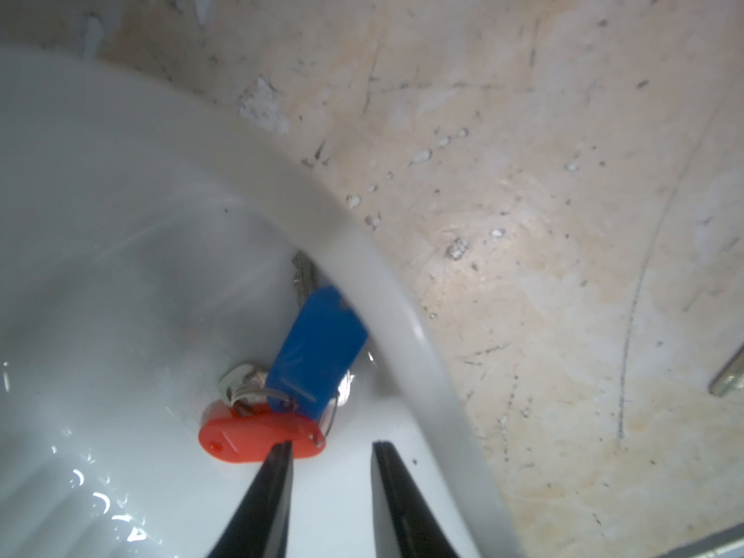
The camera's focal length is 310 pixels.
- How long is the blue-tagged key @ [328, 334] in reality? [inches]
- My estimate is 1.4in.
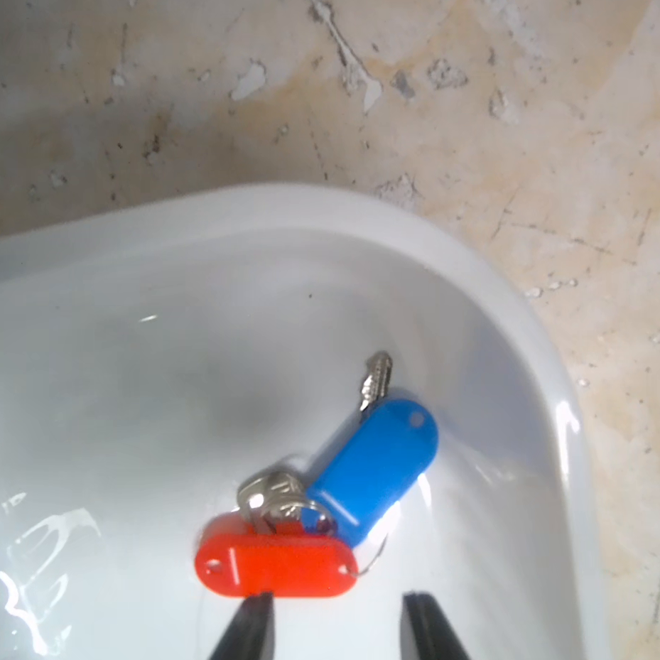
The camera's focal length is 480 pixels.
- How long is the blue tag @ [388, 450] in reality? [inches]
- My estimate is 1.5in.
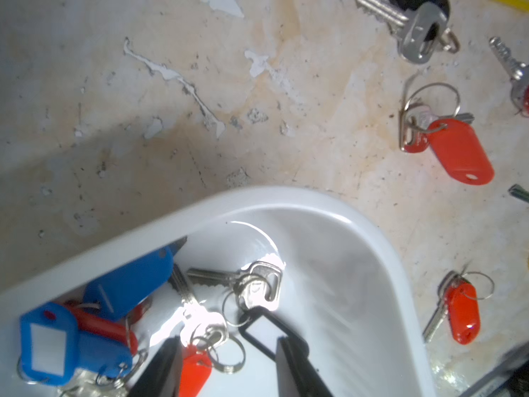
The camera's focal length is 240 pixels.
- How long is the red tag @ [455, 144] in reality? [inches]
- My estimate is 1.7in.
